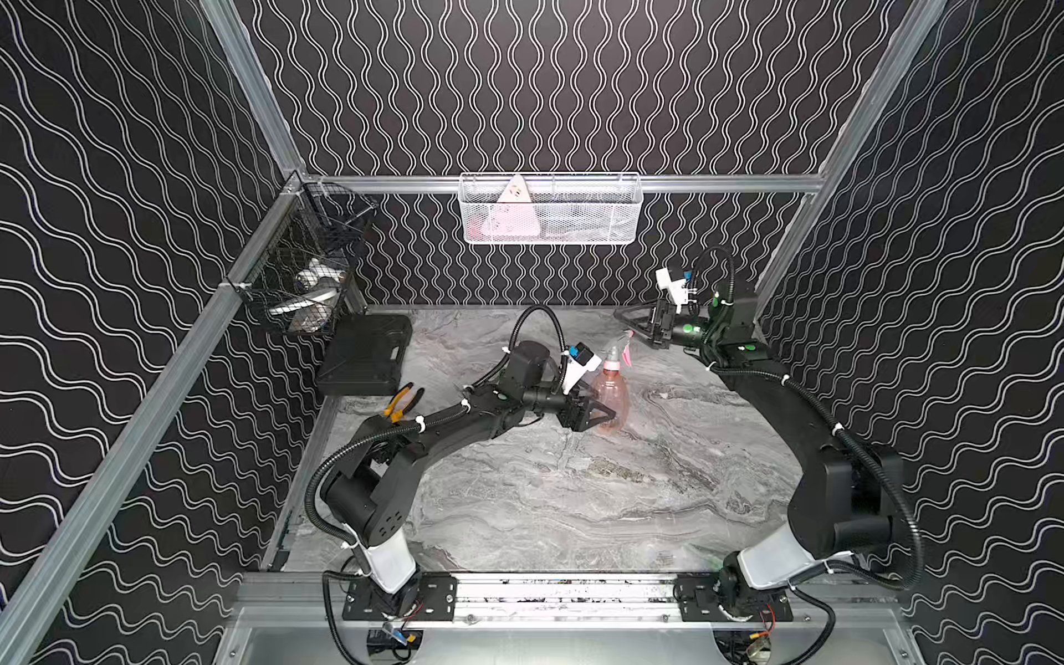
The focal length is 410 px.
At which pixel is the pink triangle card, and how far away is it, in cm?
(512, 213), 91.6 cm
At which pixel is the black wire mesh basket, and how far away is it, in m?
(299, 279), 0.859 m
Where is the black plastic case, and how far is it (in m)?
(366, 353), 1.058 m
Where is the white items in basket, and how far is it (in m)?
(318, 286), 0.885 m
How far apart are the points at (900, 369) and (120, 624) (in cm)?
126.2
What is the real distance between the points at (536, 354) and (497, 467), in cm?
35.5
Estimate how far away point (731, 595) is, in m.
0.678
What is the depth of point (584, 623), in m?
0.750
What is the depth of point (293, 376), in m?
0.937
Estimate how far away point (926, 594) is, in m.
0.698
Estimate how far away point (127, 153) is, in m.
0.548
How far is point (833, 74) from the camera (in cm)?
79.8
